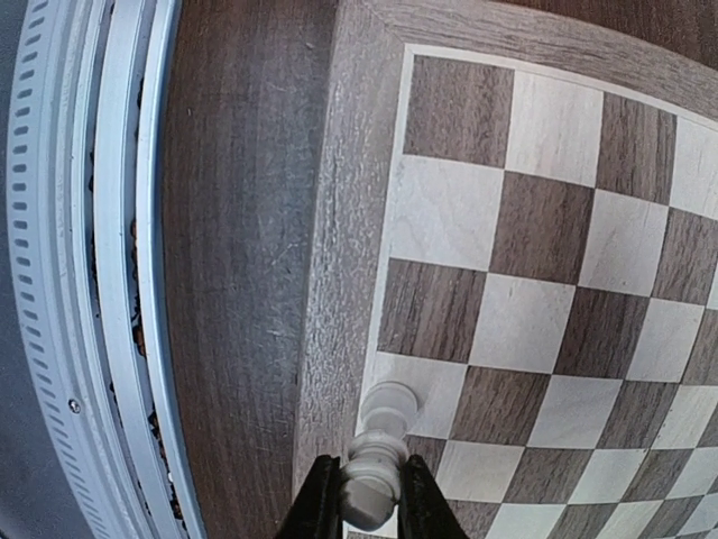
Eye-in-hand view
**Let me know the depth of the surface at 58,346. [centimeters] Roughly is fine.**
Looks like 17 cm.

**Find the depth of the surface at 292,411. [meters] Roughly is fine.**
The depth is 0.16 m.

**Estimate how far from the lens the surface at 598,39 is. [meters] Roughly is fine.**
Its depth is about 0.09 m.

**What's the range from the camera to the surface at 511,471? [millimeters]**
122 mm from the camera.

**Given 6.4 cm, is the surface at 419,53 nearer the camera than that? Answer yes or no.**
No.

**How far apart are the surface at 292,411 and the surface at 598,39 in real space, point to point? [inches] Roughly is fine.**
Roughly 7 in.

